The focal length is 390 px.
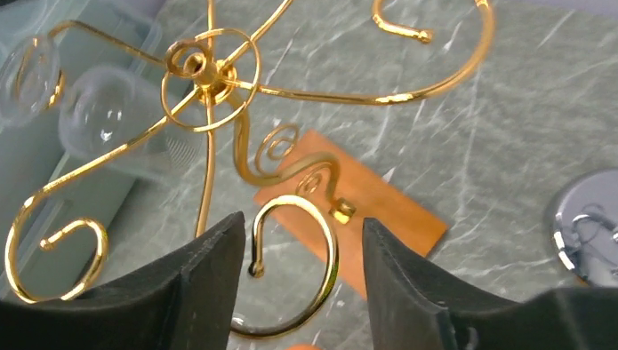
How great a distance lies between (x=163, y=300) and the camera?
0.244ft

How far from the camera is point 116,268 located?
558 mm

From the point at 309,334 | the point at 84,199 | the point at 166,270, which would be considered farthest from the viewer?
the point at 84,199

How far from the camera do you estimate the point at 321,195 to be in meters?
0.479

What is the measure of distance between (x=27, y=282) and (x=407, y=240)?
47.0 cm

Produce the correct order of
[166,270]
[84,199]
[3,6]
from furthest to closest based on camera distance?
[84,199] > [3,6] > [166,270]

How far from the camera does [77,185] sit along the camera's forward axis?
487 millimetres

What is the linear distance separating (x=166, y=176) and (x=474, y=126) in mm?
434

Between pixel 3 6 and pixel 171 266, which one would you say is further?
pixel 3 6

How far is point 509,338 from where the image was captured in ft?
0.136

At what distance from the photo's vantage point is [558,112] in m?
0.440

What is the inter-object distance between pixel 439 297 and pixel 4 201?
0.522m

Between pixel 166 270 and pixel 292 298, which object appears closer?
pixel 166 270

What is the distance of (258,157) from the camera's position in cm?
50.4

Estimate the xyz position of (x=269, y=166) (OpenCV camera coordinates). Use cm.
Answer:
(-5.4, -1.2, 53.4)

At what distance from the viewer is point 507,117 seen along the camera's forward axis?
0.456 metres

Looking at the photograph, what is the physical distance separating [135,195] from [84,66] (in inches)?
7.95

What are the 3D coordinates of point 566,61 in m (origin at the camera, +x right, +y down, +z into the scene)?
(0.311, -0.137, 0.453)

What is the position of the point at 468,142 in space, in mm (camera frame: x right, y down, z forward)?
(192, -39, 461)

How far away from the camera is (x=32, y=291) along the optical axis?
0.499 meters

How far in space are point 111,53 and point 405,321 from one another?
522 mm

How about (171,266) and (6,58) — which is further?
(6,58)

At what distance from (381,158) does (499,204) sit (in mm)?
146
